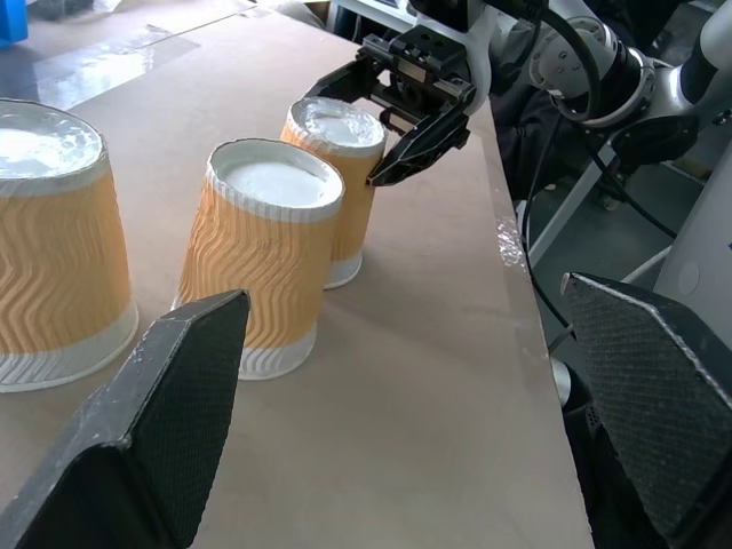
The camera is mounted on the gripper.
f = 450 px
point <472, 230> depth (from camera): 0.374 m
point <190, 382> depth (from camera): 0.070 m
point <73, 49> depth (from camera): 0.384 m
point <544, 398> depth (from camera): 0.256 m
